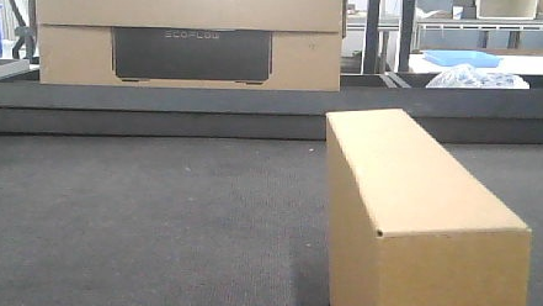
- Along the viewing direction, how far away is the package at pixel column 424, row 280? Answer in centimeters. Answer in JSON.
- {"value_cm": 21.7}
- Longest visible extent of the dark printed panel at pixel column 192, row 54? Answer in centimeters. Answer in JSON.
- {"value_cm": 24.0}
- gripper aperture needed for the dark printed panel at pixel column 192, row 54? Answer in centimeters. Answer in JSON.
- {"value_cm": 7.4}
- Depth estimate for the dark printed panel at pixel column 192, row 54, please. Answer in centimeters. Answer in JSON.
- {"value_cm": 93.8}
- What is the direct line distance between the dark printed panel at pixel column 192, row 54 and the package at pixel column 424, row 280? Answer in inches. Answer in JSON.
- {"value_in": 30.6}
